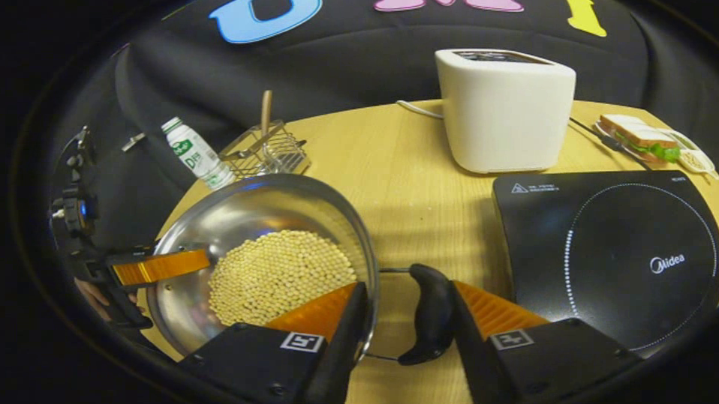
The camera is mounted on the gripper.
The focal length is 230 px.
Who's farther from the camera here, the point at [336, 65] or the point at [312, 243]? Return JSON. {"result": "point at [336, 65]"}
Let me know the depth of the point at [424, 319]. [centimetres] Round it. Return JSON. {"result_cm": 10}
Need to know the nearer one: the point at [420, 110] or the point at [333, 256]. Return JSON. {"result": "point at [333, 256]"}
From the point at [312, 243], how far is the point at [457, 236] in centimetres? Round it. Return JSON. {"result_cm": 14}
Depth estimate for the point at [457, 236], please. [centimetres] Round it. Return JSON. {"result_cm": 19}
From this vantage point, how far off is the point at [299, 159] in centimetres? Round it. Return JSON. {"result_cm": 34}
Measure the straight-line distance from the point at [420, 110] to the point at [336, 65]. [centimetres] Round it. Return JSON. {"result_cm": 32}
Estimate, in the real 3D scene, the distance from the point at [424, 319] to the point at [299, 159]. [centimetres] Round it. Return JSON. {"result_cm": 31}
